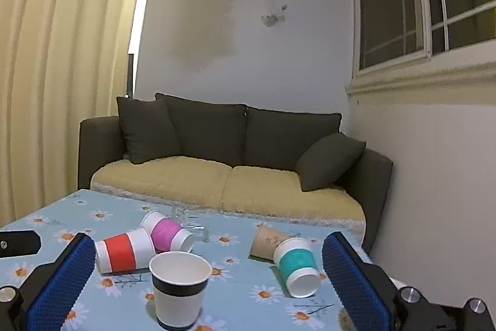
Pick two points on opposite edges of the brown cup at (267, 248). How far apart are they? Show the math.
Real size ≈ 6.2 cm
Edges: (264, 259), (275, 229)
Size in pixels = √((275 - 264)² + (259 - 229)²) = 32 px
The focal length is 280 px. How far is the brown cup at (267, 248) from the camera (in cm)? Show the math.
Depth = focal length × real size / size in pixels = 280 × 6.2 / 32 = 54.2 cm
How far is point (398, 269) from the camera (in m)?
0.773
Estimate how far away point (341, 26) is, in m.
1.491
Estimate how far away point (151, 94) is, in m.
1.798
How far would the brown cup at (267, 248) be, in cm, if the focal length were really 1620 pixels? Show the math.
Depth = focal length × real size / size in pixels = 1620 × 6.2 / 32 = 313.9 cm
